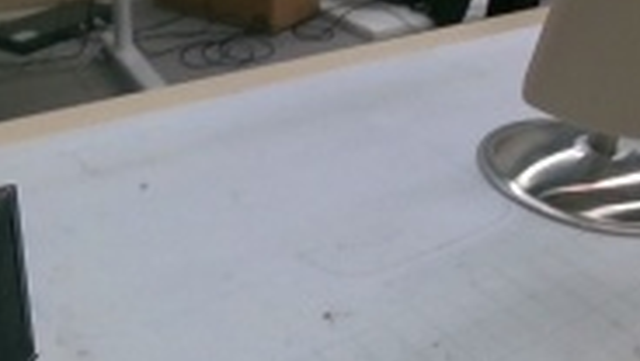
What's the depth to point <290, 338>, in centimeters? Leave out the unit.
34.9
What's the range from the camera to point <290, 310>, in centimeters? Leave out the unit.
36.6
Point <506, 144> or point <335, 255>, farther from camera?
point <506, 144>
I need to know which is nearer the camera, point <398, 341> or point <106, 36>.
point <398, 341>
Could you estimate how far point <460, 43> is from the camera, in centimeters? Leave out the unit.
70.5
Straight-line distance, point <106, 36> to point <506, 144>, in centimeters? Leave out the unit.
190.1
